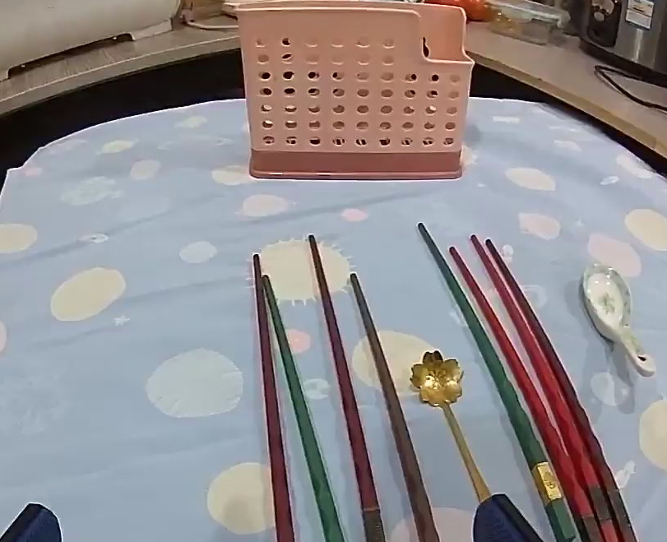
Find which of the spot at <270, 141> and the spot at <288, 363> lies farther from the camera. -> the spot at <270, 141>
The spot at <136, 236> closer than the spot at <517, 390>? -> no
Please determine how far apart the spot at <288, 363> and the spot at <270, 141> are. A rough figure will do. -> about 23 cm
